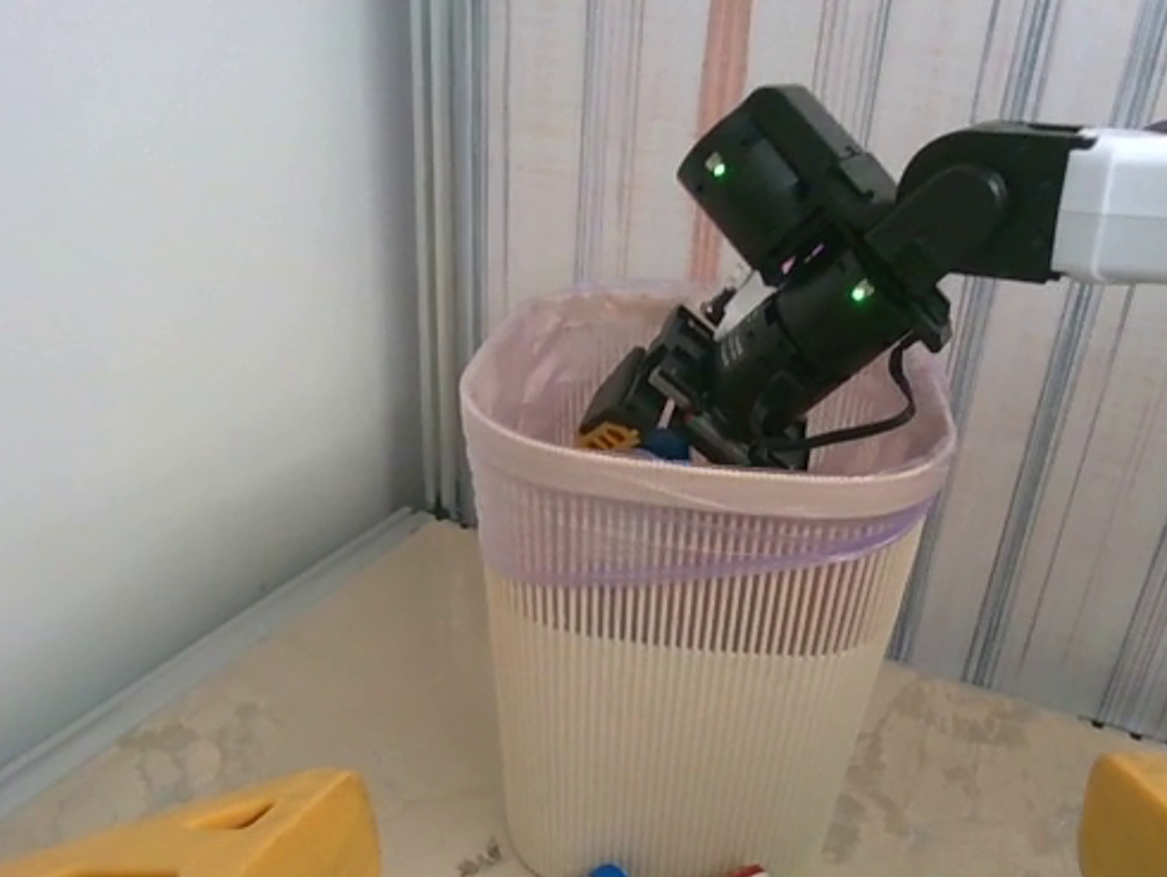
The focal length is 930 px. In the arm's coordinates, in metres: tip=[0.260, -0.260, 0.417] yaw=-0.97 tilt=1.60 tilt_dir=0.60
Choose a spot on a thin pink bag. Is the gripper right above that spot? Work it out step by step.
Thin pink bag: pixel (556, 504)
Going straight down, the gripper lands: below the image
Error right in the image ≈ -0.061 m
Error up in the image ≈ 0.293 m
Image right, in the arm's axes = (cos(yaw), sin(yaw)) = (cos(-0.97), sin(-0.97)) = (0.565, -0.825)
Image up, in the arm's axes = (-sin(yaw), cos(yaw)) = (0.825, 0.565)
Move = error right × image right + error up × image up = -0.061 × (0.565, -0.825) + 0.293 × (0.825, 0.565) = (0.207, 0.216) m
New position = tip + move = (0.260, -0.260) + (0.207, 0.216) = (0.467, -0.044) m
Length of the move = √(0.207² + 0.216²) = 0.299 m
Lined up (within 0.02 m)? 0.299 ≥ 0.02, so no
